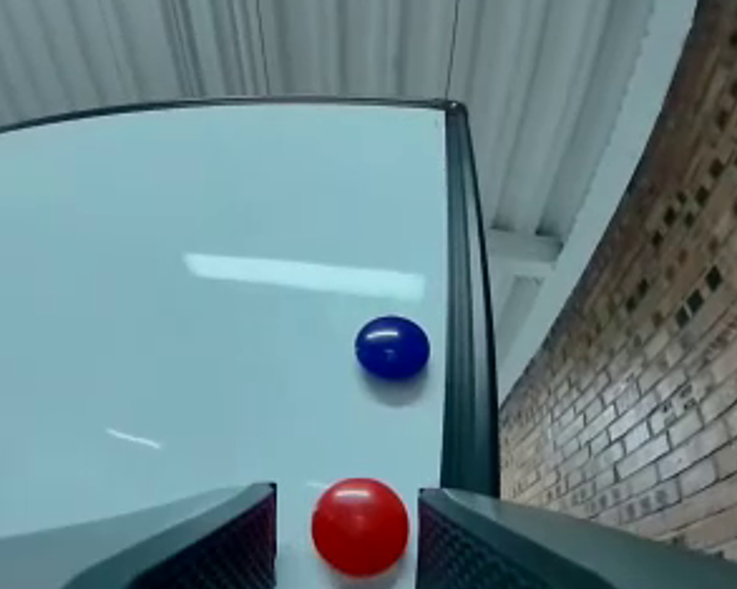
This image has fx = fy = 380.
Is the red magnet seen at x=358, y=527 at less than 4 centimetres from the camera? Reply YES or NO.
NO.

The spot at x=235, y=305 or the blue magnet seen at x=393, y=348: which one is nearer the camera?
blue magnet seen at x=393, y=348

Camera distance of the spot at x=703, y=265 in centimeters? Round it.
73

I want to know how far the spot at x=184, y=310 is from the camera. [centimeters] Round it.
17

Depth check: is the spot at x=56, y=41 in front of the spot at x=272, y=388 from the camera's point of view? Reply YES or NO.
NO.

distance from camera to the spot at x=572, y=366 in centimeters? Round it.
131

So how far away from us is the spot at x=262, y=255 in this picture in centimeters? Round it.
19

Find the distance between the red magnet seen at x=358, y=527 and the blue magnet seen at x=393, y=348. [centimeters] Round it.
7

